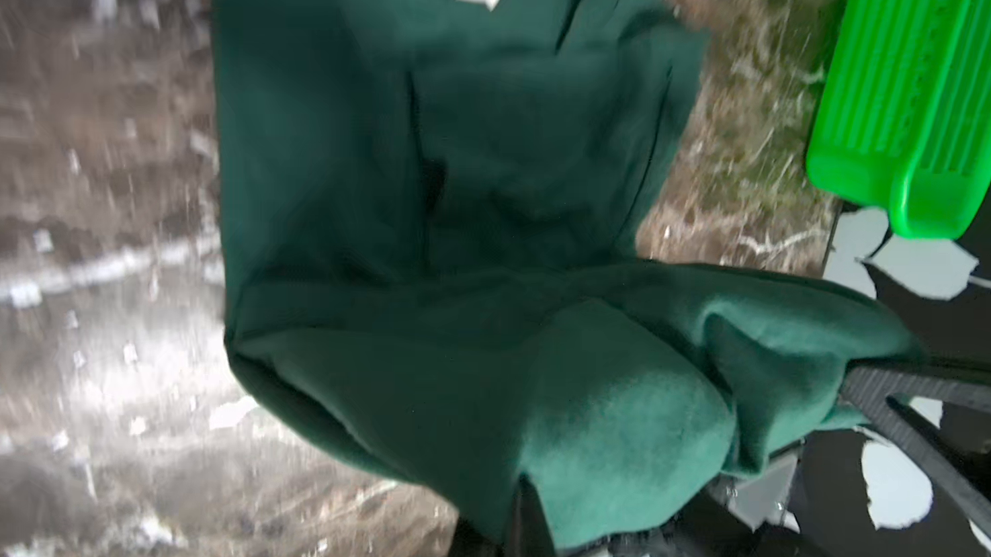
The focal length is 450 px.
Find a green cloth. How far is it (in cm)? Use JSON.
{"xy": [382, 168], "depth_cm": 23.2}
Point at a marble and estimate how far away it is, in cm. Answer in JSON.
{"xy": [95, 512], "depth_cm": 20.3}
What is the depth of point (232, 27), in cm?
18.7
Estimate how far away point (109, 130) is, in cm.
17.5
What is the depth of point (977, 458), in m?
0.171
